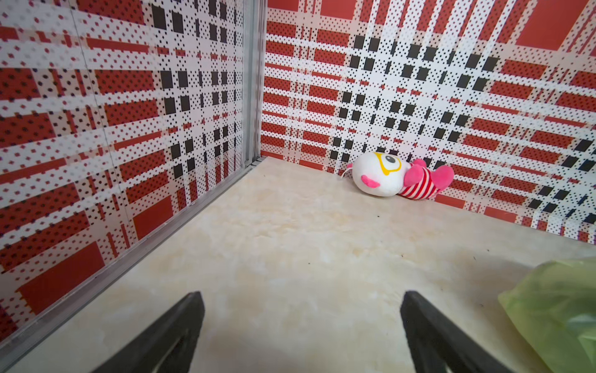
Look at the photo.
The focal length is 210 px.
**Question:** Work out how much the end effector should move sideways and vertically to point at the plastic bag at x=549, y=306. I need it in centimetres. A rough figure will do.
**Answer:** right: 23cm and down: 10cm

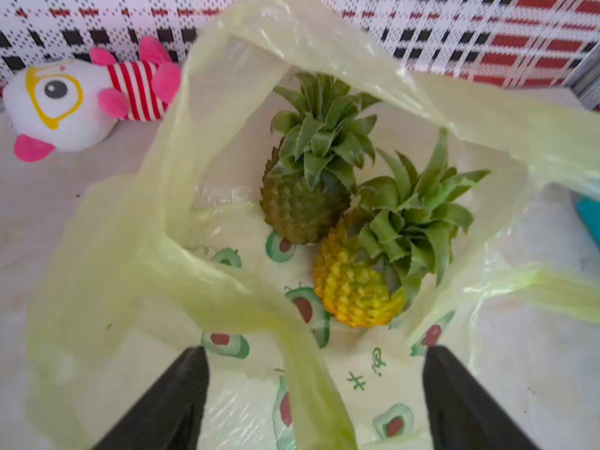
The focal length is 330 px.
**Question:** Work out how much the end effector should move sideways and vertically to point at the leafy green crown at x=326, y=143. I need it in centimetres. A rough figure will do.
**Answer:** right: 1cm and up: 0cm

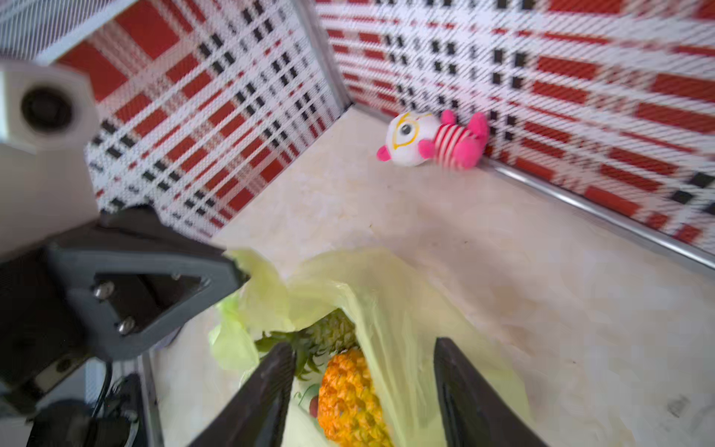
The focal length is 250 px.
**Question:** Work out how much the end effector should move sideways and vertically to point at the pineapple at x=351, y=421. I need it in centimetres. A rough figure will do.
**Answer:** left: 1cm and down: 21cm

